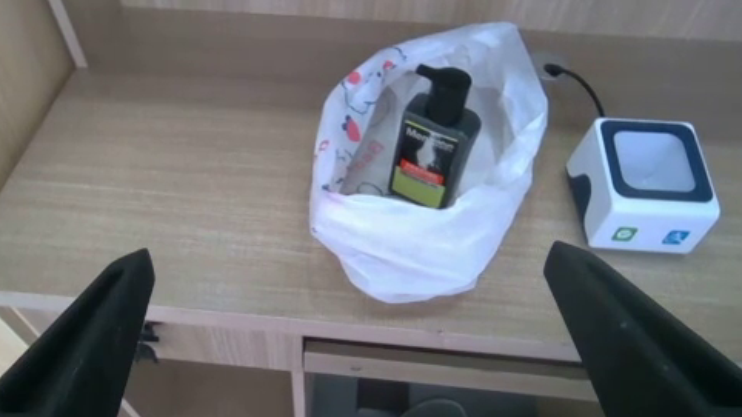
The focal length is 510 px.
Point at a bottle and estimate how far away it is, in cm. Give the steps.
Location: (442, 126)
Endpoints: (400, 125), (471, 146)
Size in the image = sqrt((471 - 400)^2 + (146 - 125)^2) = 74 px
True size ≈ 6.4 cm
Depth = focal length * true size / size in the image = 510 * 6.4 / 74 = 44.1 cm
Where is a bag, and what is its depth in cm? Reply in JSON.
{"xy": [414, 251], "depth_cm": 40.1}
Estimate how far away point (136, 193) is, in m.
0.514
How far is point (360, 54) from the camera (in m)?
0.654
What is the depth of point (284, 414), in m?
1.003
